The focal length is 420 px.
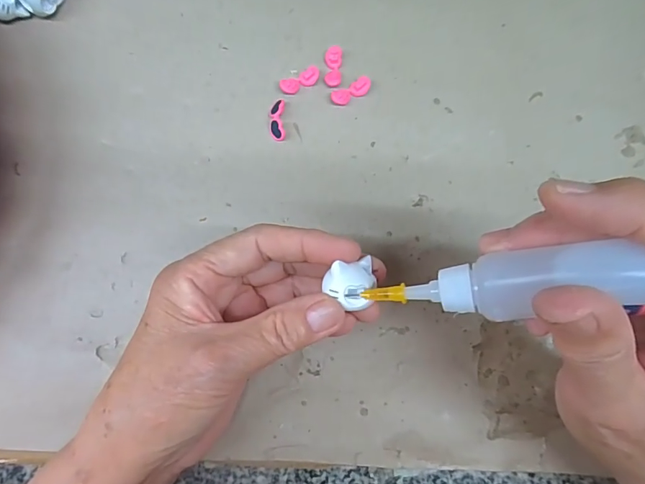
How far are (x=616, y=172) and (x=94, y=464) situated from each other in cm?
30.7

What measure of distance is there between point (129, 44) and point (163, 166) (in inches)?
3.09

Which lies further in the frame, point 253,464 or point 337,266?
point 253,464

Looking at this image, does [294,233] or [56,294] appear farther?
[56,294]

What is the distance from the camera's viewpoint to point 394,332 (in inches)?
9.31

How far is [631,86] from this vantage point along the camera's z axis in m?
0.27

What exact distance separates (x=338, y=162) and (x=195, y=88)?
9.7cm

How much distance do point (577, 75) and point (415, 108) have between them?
103mm

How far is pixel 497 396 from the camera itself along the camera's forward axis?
0.797 ft

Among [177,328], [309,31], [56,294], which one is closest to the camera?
[177,328]

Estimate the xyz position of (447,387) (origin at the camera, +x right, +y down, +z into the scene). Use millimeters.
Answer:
(69, 81, 242)

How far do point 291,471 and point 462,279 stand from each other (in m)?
0.16

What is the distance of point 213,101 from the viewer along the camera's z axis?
24.6 centimetres

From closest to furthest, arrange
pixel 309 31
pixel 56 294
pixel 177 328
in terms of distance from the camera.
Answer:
pixel 177 328 < pixel 56 294 < pixel 309 31

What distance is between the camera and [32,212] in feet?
0.75

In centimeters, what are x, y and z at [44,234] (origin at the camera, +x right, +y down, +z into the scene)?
(-16.0, -0.4, 22.8)

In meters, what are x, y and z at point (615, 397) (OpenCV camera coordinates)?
(0.092, 0.049, 0.141)

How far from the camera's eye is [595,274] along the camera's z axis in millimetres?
134

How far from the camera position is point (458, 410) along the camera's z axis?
0.24 m

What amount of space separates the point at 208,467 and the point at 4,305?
14.6 centimetres

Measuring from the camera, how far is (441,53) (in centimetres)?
25.5

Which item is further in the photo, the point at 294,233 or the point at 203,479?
the point at 203,479

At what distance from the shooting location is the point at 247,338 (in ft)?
0.54
